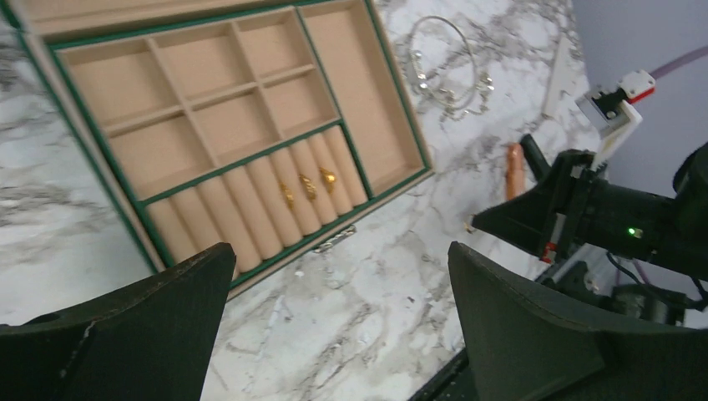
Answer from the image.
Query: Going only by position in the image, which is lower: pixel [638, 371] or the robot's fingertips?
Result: pixel [638, 371]
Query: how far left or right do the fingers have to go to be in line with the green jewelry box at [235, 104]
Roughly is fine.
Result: 7cm left
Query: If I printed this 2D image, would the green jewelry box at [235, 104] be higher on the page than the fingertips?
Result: yes
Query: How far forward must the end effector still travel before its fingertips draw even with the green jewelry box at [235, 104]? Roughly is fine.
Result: 13cm
